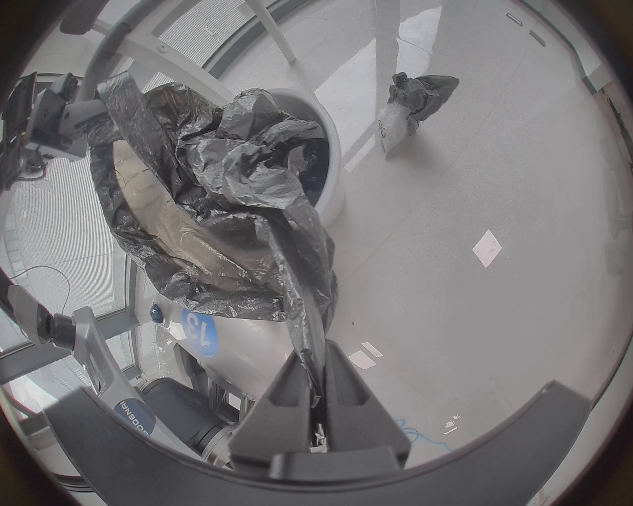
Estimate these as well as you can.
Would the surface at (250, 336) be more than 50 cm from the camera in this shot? No
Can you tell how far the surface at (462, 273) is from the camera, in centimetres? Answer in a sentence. From where the picture was taken, the surface at (462, 273) is about 33.2 cm away.
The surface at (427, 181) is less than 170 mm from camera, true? No
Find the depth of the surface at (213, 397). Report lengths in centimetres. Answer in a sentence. The distance from the camera to the surface at (213, 397) is 36.9 cm.
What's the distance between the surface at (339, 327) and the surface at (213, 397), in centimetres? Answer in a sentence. Measured in 3D, the distance from the surface at (339, 327) to the surface at (213, 397) is 44.4 cm.
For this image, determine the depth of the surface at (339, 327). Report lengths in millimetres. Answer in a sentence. In this image, the depth of the surface at (339, 327) is roughly 445 mm.
